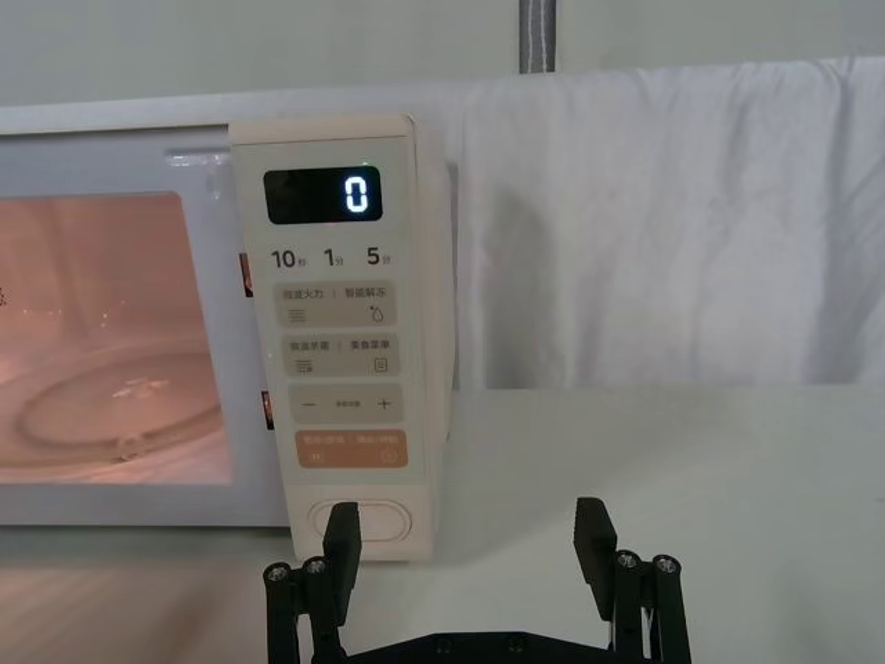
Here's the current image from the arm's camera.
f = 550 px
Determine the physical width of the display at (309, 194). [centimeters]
2

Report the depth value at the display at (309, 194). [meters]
0.24

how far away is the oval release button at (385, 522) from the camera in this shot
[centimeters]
31

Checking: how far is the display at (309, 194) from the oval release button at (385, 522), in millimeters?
181

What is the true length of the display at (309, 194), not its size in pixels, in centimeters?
5

